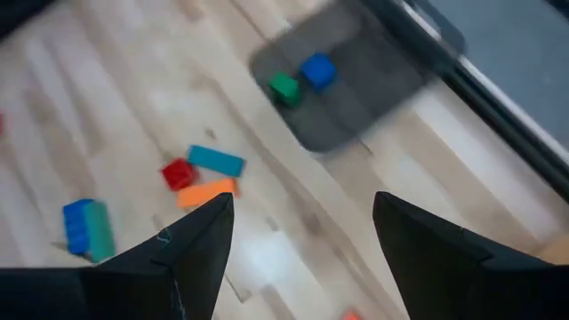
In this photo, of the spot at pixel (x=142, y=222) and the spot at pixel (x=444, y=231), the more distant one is the spot at pixel (x=142, y=222).
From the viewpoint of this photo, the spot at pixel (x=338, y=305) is thirty-two centimetres away.
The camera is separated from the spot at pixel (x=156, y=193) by thirty-eight centimetres.
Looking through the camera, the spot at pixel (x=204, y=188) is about thirty-six centimetres away.
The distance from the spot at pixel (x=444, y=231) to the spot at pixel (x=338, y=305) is twenty-nine centimetres.
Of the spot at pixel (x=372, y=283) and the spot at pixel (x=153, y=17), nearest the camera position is the spot at pixel (x=372, y=283).
